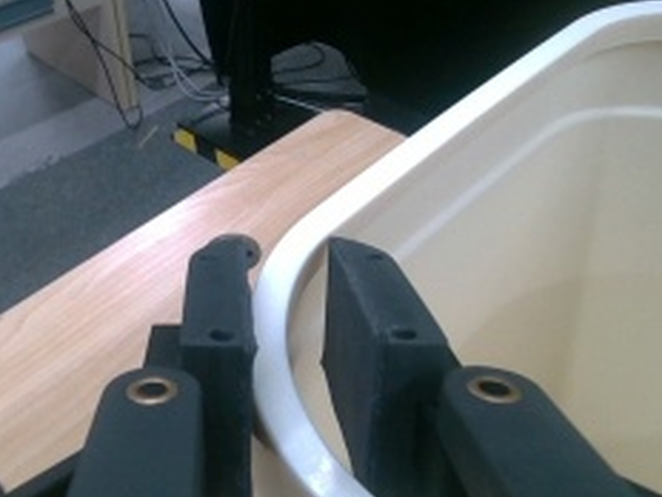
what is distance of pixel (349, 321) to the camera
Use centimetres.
8.8 centimetres
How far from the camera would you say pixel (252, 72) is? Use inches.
60.7 inches
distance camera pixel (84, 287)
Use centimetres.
48.3 centimetres
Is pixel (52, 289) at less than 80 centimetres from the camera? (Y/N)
Y
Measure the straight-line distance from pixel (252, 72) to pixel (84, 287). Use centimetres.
115.8 centimetres
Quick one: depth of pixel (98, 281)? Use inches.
19.2 inches
